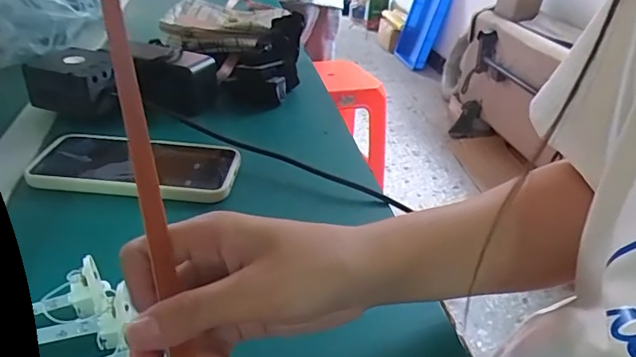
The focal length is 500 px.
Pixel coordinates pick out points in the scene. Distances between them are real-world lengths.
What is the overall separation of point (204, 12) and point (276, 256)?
0.59 m

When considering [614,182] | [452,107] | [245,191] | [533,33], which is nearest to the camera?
[614,182]

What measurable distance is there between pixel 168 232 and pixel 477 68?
6.838ft

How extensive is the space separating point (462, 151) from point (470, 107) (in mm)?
199

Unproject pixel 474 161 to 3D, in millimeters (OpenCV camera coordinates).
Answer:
(687, -75, 2190)

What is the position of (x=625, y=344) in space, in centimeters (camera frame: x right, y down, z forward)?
(10.9, 5.9, 17.7)

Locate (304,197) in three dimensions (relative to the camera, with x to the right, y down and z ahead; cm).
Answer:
(-1.2, 1.6, 43.4)

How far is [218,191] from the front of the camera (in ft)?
1.31

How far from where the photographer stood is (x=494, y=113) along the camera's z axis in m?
2.19

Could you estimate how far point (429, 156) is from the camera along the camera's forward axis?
2.11m

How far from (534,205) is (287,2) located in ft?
4.13

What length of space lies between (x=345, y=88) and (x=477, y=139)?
1001 millimetres

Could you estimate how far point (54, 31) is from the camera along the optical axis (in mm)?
615

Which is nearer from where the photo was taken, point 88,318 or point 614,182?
point 614,182

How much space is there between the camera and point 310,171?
1.418 feet

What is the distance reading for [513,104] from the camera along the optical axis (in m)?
2.15

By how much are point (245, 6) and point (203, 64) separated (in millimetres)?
442

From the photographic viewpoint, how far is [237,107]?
0.55 meters

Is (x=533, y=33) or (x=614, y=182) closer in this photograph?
(x=614, y=182)

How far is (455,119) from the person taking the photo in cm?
233.7

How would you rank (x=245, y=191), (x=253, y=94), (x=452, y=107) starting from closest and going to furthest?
(x=245, y=191)
(x=253, y=94)
(x=452, y=107)

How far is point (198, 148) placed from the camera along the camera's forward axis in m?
0.46

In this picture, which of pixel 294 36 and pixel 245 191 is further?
pixel 294 36
